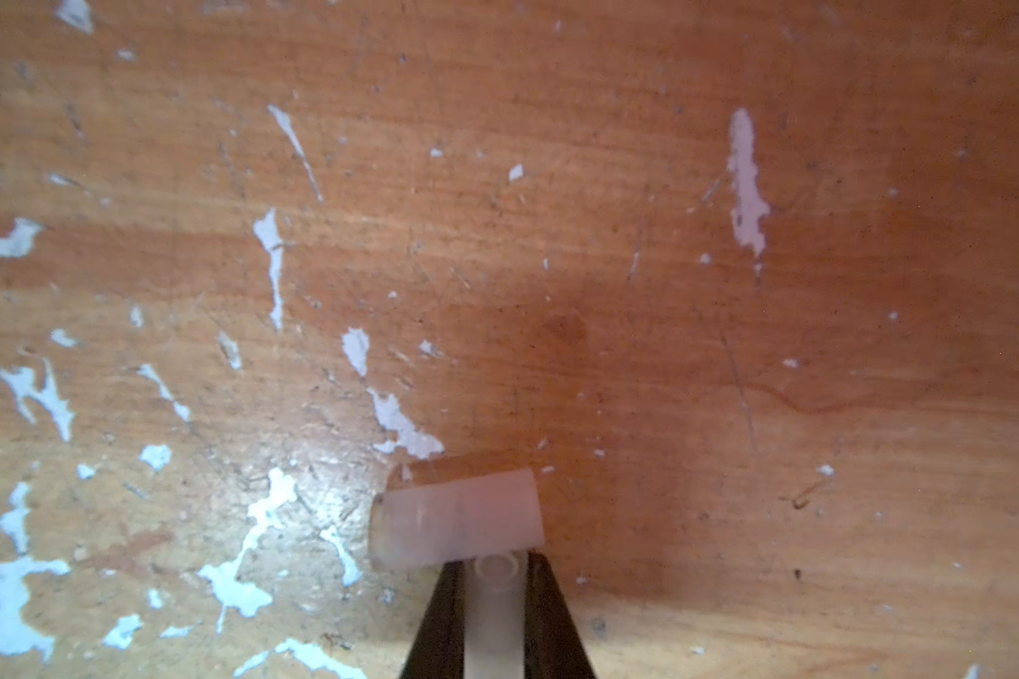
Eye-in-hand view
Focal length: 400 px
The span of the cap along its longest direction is 0.037 meters.
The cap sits 0.086 meters from the camera.
